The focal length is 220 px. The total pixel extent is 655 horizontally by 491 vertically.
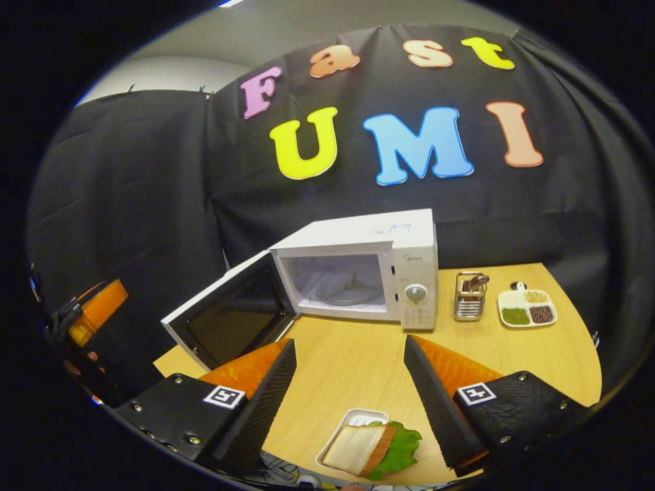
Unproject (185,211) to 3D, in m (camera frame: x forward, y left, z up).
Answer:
(1.132, 0.885, 0.238)

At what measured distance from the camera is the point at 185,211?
44.51 inches

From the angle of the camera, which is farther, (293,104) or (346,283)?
(293,104)

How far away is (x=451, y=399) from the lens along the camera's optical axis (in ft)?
0.199

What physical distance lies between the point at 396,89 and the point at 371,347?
935mm

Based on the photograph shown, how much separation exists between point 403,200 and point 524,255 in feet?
1.699

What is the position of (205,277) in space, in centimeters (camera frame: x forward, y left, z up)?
(119.9, 76.8, -21.6)

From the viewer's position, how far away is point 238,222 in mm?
1054

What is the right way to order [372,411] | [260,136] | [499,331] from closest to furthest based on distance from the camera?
[372,411], [499,331], [260,136]

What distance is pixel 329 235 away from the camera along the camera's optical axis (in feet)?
1.867

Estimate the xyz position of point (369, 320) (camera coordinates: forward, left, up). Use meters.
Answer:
(0.527, -0.106, -0.220)

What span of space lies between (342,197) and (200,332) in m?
0.679

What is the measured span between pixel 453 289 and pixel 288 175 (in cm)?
78.4

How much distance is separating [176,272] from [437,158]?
1.464 meters

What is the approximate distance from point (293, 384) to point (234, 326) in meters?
0.184

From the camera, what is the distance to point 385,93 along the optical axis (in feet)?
1.974

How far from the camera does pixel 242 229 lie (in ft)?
3.497

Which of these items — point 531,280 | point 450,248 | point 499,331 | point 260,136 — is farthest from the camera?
point 260,136

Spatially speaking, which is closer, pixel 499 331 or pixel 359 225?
pixel 499 331

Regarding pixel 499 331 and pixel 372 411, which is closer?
pixel 372 411

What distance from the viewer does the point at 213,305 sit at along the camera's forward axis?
365mm

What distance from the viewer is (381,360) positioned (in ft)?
1.256

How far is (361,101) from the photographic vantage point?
0.649m
